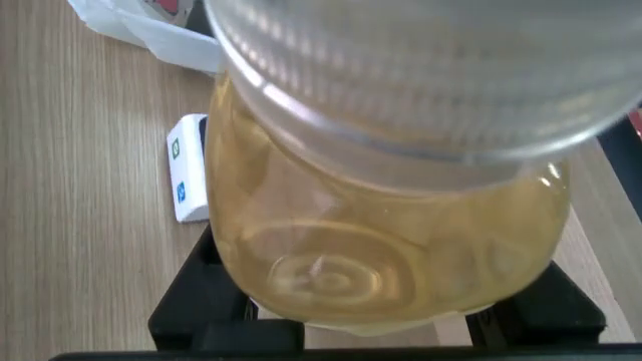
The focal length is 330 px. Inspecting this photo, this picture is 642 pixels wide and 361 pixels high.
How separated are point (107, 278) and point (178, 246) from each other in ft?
0.199

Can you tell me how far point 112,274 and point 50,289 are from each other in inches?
1.58

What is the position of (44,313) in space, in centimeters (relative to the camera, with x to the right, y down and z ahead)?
(-20.0, 9.8, 23.8)

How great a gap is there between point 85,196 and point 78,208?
0.011m

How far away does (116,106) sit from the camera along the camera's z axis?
0.316 meters

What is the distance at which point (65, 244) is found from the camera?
25.8 centimetres

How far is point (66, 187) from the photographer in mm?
269

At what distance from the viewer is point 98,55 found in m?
0.322

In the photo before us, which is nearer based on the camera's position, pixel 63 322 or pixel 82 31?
pixel 63 322

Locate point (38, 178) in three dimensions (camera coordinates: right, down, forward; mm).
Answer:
(-223, 1, 259)

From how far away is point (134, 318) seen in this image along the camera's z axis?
271 millimetres

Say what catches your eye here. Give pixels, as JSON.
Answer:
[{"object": "scanner", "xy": [188, 164]}, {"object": "bottle", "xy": [390, 201]}]

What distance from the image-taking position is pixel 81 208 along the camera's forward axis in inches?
10.72

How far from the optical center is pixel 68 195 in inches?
10.58

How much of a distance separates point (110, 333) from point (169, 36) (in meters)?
0.276

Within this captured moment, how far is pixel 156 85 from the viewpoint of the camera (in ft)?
1.151
